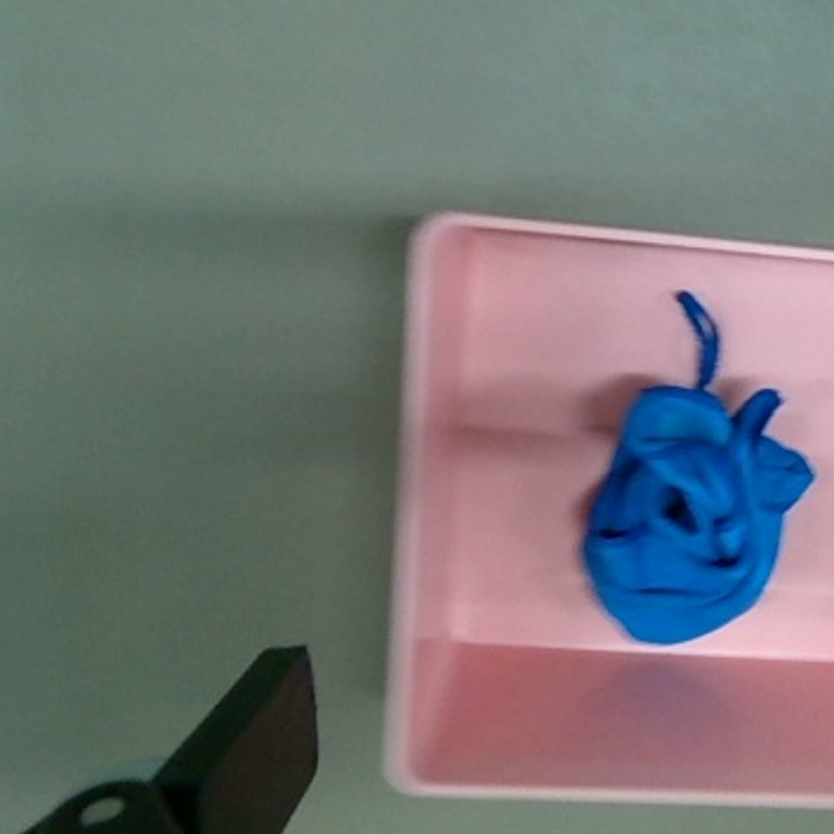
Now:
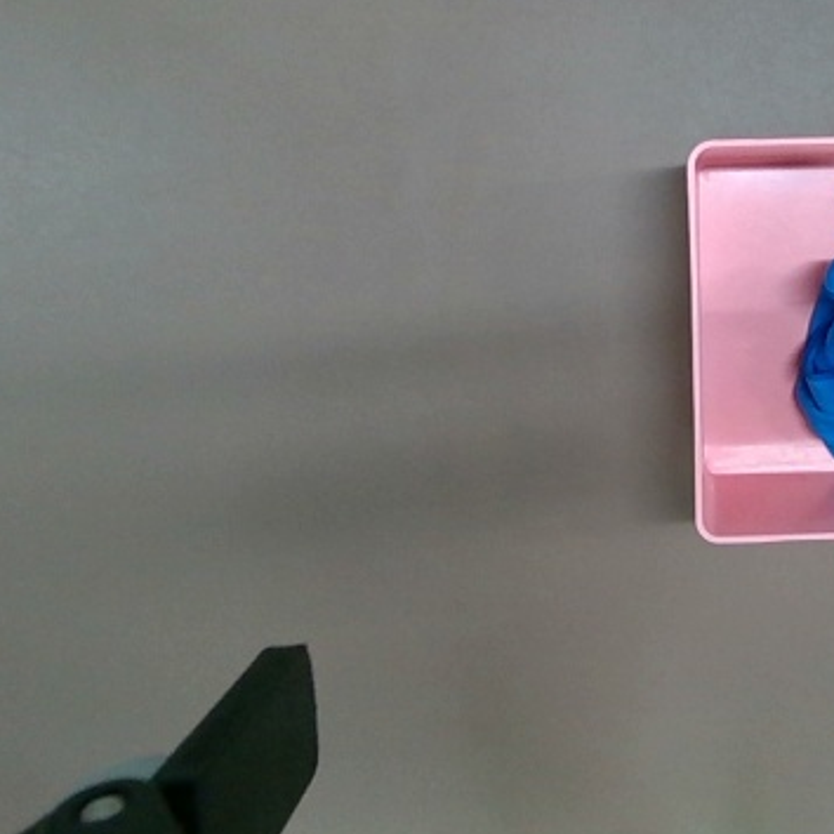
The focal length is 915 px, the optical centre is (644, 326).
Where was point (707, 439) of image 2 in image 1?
[453, 600]
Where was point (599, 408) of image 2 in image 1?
[302, 543]
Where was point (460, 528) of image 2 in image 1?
[90, 686]
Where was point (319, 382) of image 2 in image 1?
out of view
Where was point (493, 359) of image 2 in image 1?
[149, 461]
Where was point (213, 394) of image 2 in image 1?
out of view
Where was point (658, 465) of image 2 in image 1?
[382, 624]
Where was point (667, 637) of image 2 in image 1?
out of view
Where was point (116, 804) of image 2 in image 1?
on the gripper
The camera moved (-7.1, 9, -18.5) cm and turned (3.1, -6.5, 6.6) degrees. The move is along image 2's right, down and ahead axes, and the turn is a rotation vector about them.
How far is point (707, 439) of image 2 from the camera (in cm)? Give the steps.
In image 1: (453, 600)
Lens distortion: small
Without the rotation = (453, 600) rotated by (-3.1, 6.5, -6.6) degrees = (592, 665)
Shift in y = 665 - 439 = 226 px
Pixels from centre = 665 - 326 = 339 px
Depth = (focal length * move down - pixels from centre * move ahead) / shift = (915 * 9 - 339 * (-18.5)) / 226 = (8235 - (-6271.5)) / 226 = 14506.5 / 226 = 64.2 cm
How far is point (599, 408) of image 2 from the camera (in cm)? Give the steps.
In image 1: (302, 543)
Lens distortion: small
Without the rotation = (302, 543) rotated by (-3.1, 6.5, -6.6) degrees = (441, 619)
Shift in y = 619 - 408 = 211 px
Pixels from centre = 619 - 326 = 293 px
Depth = (focal length * move down - pixels from centre * move ahead) / shift = (915 * 9 - 293 * (-18.5)) / 211 = (8235 - (-5420.5)) / 211 = 13655.5 / 211 = 64.7 cm
